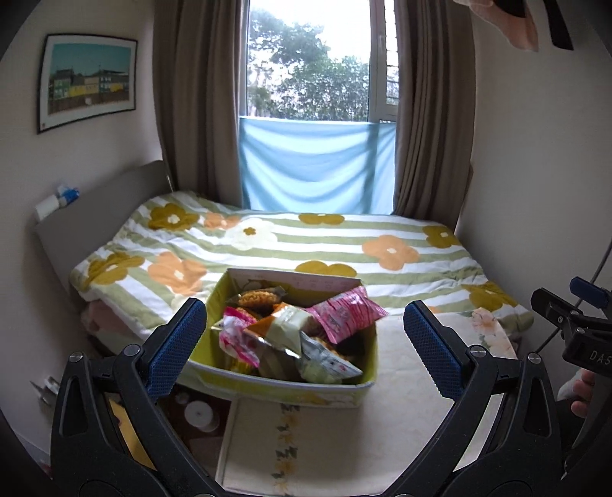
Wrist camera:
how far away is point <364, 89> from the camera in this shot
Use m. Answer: about 1.36 metres
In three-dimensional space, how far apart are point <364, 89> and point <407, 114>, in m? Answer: about 0.39 metres
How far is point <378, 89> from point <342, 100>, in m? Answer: about 0.27 metres
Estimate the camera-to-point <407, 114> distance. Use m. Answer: about 1.18 metres
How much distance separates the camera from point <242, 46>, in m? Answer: about 1.21 metres
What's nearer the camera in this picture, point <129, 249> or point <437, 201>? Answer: point <129, 249>
